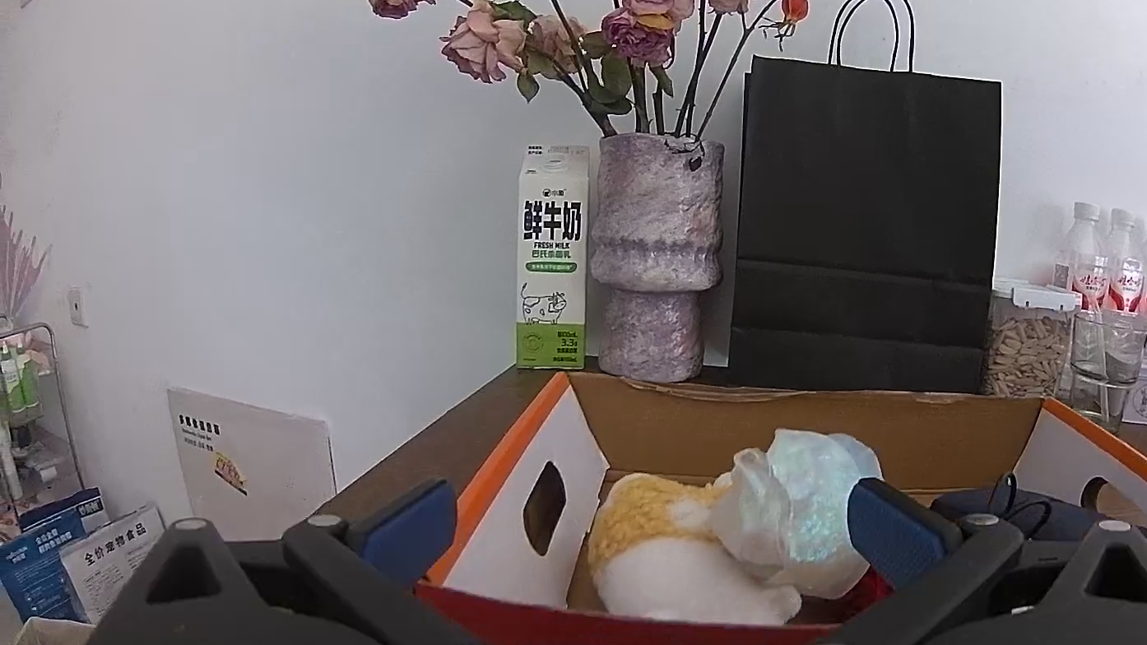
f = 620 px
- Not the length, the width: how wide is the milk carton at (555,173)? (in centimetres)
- Somewhere near 6.9 centimetres.
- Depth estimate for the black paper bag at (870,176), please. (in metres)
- Looks like 0.543 metres.
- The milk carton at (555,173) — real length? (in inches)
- That's around 9.1 inches.
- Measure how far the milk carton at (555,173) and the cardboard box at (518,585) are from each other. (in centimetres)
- Just about 46.7 centimetres.
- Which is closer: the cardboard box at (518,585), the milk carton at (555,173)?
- Pretty sure it's the cardboard box.
